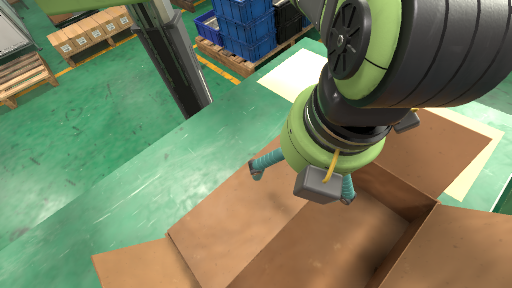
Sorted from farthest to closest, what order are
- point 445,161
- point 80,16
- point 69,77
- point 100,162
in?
point 80,16, point 69,77, point 100,162, point 445,161

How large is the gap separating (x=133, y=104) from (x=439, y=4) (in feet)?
7.086

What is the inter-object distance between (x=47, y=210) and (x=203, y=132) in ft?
4.964

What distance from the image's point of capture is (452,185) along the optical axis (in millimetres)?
411

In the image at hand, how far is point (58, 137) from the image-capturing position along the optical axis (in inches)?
71.36

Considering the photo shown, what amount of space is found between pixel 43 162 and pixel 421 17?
2.273 metres

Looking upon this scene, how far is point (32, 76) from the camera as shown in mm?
2212

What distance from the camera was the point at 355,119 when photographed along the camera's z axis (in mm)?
150

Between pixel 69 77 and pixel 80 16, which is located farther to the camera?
pixel 80 16

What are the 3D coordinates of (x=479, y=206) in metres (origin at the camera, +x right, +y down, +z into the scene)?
(0.375, 0.105, 0.385)

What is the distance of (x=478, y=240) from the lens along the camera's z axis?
237 mm

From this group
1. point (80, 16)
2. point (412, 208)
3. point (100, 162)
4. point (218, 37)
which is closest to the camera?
point (412, 208)

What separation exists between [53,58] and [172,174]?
317.1cm

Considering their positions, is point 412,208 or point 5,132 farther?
point 5,132

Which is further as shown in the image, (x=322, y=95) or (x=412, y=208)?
(x=412, y=208)

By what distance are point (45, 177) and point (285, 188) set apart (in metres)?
1.962

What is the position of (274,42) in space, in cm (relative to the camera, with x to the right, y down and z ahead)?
(14.9, -81.5, 184.2)

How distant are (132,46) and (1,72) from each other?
4.193 feet

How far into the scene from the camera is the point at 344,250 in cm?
36.9

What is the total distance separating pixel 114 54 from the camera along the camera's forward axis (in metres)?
2.473

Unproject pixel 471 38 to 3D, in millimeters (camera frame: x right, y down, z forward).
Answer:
(81, -39, 86)

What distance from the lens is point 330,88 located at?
5.69 inches

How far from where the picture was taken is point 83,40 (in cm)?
236.1
